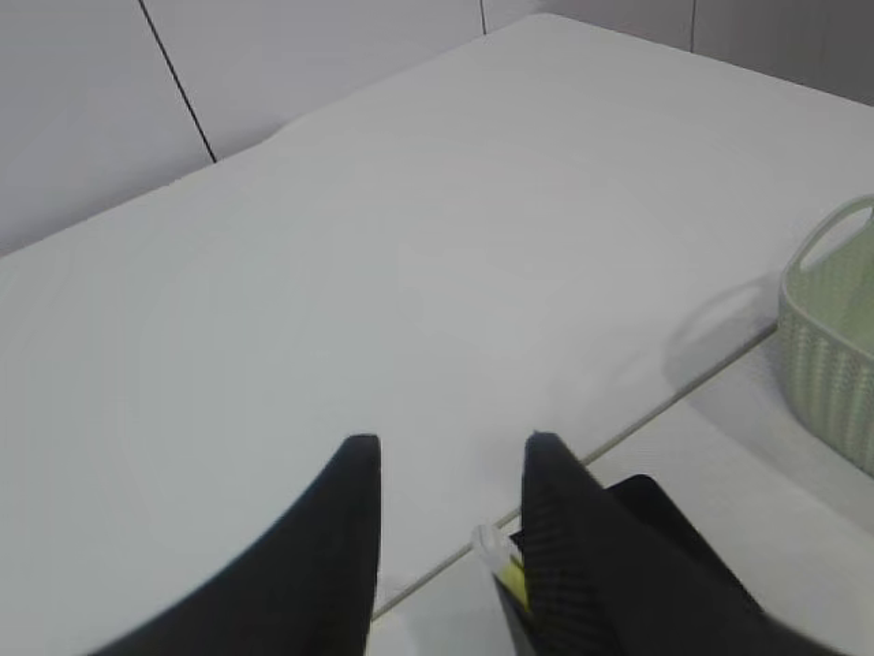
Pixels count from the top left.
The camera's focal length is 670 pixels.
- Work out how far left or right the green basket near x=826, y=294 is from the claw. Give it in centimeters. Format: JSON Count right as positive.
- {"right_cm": 21.9}
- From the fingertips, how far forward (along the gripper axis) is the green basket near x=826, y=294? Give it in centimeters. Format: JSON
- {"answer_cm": 26.7}
